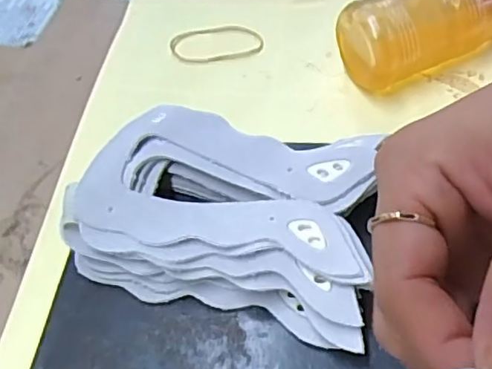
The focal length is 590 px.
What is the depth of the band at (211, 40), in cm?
37.8
